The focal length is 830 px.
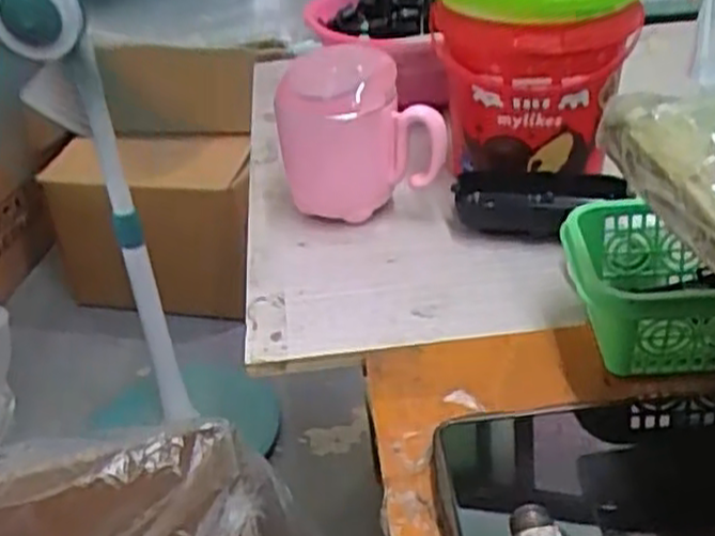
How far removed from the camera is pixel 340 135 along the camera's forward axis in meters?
0.529

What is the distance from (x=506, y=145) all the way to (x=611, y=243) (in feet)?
0.384

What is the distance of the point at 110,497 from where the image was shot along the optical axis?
717 mm

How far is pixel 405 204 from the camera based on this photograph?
0.561 metres

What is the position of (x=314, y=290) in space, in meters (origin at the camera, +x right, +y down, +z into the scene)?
(-0.025, 0.013, 0.487)

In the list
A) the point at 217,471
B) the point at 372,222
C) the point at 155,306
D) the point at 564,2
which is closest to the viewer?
the point at 564,2

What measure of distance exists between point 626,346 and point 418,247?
0.170m

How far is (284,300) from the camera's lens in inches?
19.24

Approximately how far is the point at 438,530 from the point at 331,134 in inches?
10.94

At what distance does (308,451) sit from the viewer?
4.486 feet

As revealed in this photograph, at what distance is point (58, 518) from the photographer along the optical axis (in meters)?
0.717

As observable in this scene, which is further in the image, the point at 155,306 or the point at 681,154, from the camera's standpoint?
the point at 155,306

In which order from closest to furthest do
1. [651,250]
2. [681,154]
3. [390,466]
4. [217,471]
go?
[681,154] → [390,466] → [651,250] → [217,471]

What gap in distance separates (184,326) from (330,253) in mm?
1292

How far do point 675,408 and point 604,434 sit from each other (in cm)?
3.7

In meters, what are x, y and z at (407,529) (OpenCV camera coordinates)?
(0.021, 0.108, 0.344)

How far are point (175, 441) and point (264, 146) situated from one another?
0.282 meters

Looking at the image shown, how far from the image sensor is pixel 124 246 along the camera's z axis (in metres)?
1.202

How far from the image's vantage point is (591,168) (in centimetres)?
54.1

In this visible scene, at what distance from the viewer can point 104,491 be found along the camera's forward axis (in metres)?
0.715

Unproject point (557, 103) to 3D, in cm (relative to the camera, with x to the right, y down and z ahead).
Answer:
(12.5, -10.3, 51.5)

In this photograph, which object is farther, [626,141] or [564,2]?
[564,2]

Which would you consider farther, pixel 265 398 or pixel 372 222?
pixel 265 398
